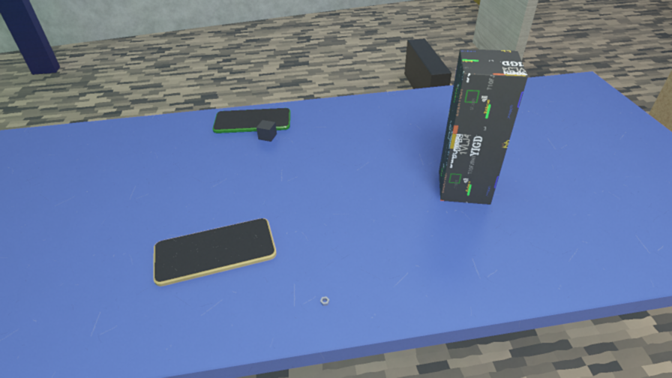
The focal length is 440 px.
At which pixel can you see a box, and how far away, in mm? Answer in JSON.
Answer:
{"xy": [480, 123], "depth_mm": 571}

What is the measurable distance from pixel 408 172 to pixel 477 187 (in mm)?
121

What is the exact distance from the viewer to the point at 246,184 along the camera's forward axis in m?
0.708

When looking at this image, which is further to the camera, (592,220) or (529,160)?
(529,160)

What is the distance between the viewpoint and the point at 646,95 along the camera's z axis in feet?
7.730

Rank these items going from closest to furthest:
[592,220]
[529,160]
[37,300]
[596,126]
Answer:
[37,300] < [592,220] < [529,160] < [596,126]

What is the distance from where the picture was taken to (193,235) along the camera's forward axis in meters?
0.614

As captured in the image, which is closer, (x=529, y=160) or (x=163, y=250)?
(x=163, y=250)

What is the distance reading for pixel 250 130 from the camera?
2.675 ft

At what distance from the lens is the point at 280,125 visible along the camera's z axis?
2.685 ft

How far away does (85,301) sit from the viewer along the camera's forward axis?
54.7 centimetres

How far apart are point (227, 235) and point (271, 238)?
0.062 m

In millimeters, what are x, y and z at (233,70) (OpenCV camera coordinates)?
(-622, -723, 2682)

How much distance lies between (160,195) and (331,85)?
1937 millimetres

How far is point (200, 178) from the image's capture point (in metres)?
0.720

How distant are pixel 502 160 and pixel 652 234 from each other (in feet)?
0.765

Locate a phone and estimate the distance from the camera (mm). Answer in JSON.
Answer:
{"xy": [250, 120], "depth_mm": 834}

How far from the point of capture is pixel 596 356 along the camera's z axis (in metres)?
1.271

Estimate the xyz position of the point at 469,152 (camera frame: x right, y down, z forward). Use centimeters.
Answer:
(18.3, -5.0, 60.3)
